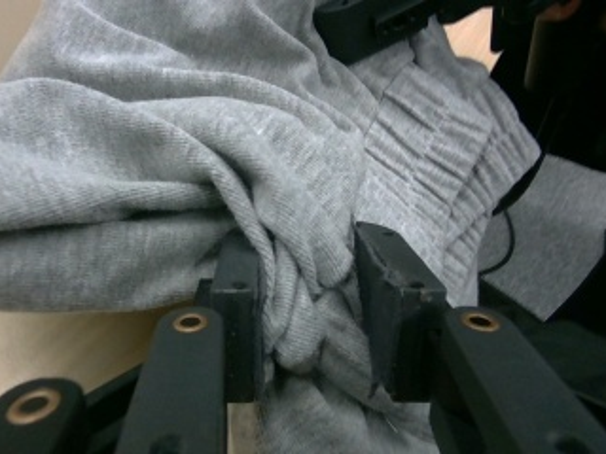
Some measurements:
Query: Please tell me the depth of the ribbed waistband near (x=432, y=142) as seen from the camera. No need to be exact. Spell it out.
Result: fourteen centimetres
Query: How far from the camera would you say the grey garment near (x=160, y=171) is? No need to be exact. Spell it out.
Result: nine centimetres
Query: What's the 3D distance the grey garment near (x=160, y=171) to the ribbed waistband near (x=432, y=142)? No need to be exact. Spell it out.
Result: ten centimetres
